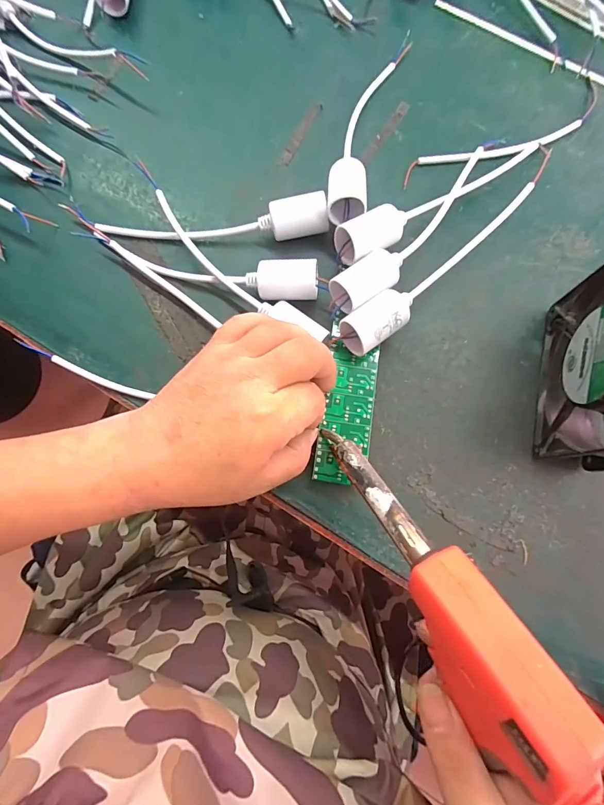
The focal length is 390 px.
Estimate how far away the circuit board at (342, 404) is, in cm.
27.0
